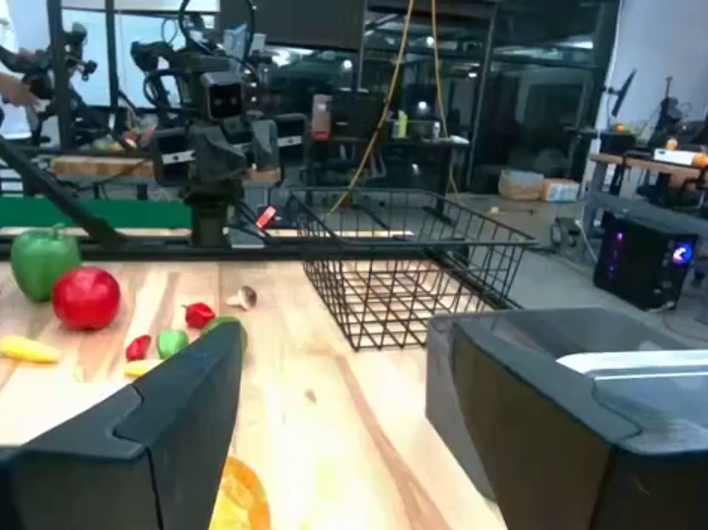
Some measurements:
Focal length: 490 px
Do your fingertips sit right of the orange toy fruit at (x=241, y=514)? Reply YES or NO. YES
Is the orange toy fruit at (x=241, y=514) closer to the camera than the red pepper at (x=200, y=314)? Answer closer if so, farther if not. closer
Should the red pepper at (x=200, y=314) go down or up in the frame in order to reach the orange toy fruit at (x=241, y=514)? down
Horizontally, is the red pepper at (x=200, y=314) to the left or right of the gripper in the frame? left
